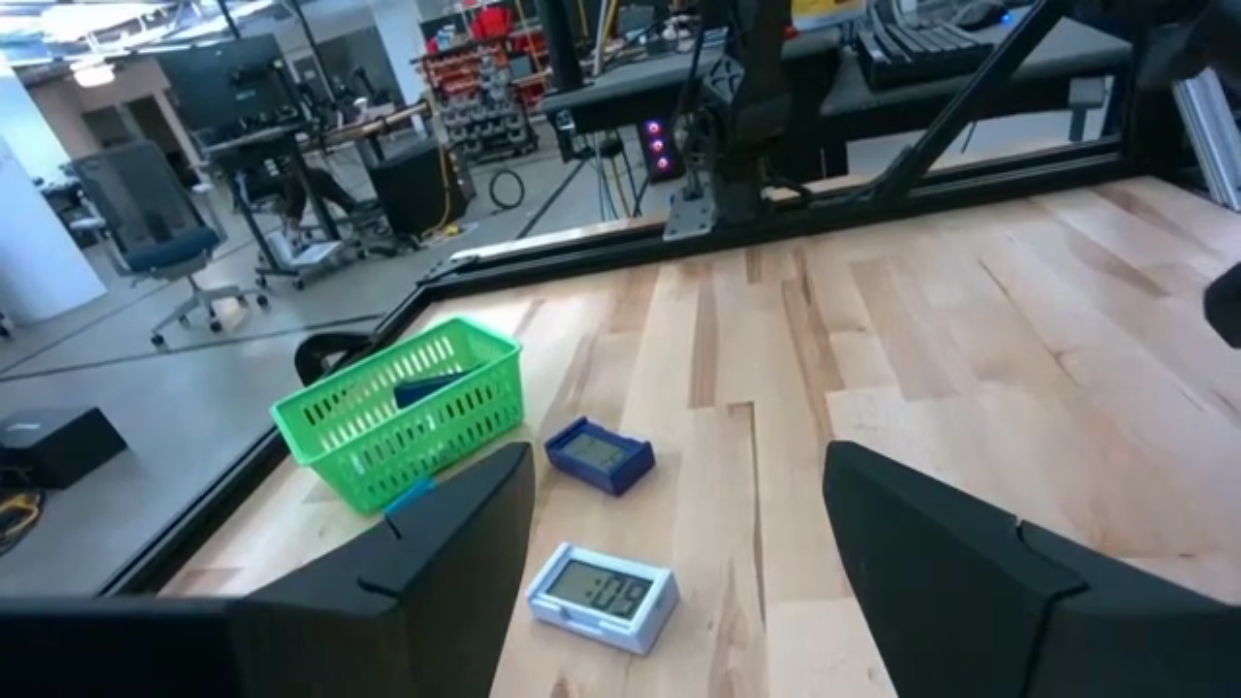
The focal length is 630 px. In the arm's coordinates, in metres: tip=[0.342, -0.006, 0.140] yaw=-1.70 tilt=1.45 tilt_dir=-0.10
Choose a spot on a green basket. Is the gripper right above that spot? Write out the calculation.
Green basket: pixel (373, 446)
Where the gripper would land: below the picture
Error right in the picture ≈ -0.195 m
Error up in the picture ≈ 0.220 m
Picture right, in the arm's axes = (cos(yaw), sin(yaw)) = (cos(-1.70), sin(-1.70)) = (-0.129, -0.992)
Picture up, in the arm's axes = (-sin(yaw), cos(yaw)) = (0.992, -0.129)
Move = error right · picture right + error up · picture up = -0.195 · (-0.129, -0.992) + 0.220 · (0.992, -0.129) = (0.243, 0.165) m
Target = tip + move = (0.342, -0.006) + (0.243, 0.165) = (0.585, 0.159) m
Length of the move = √(0.243² + 0.165²) = 0.294 m
Lined up (within 0.02 m)? 0.294 ≥ 0.02, so no
